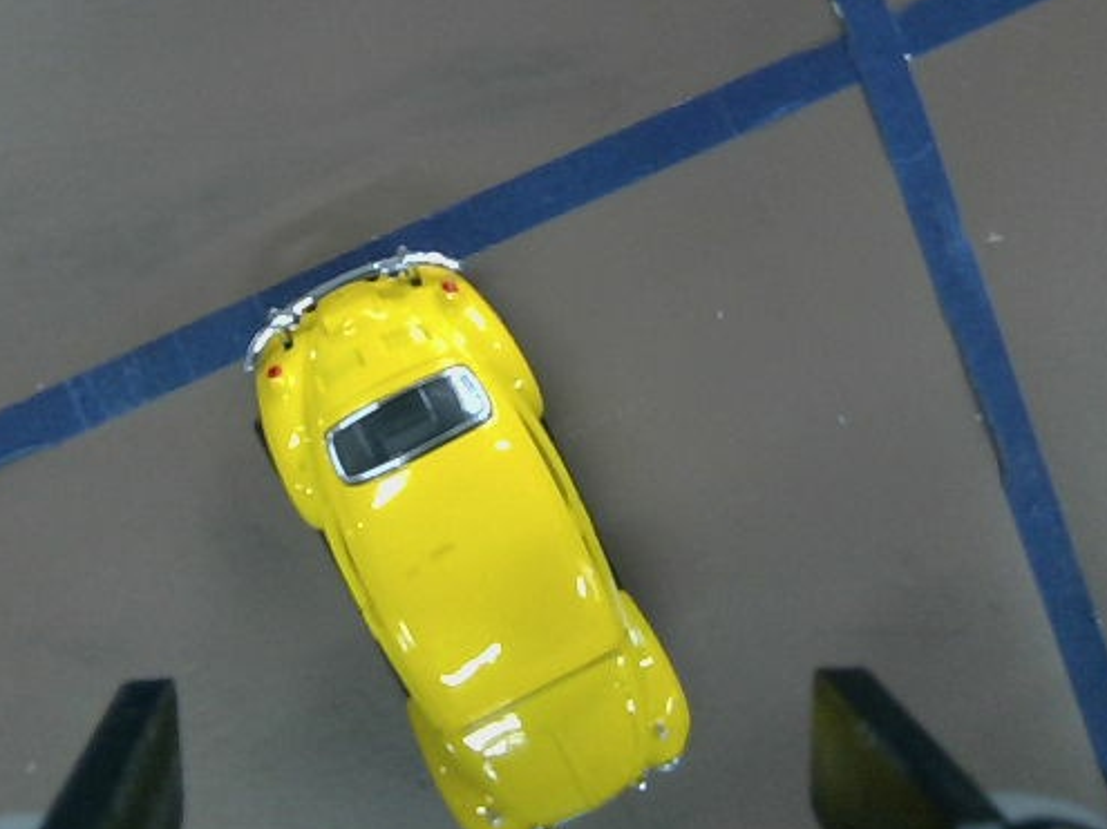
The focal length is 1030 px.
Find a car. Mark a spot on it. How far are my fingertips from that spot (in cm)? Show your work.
Where the fingertips would meet: at (490, 703), depth ≈ 16.0 cm
Car: at (403, 434), depth ≈ 16.3 cm
Forward = object depth - fingertip depth = 16.3 - 16.0 = 0.3 cm
Right of the fingertips ≈ -1.3 cm
Down from the fingertips ≈ -4.1 cm
Distance = √(forward² + right² + down²) = √(0.3² + (-1.3)² + (-4.1)²) = 4.3 cm
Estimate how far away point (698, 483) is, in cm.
20.0
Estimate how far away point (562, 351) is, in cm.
19.4
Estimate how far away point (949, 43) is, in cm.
19.3
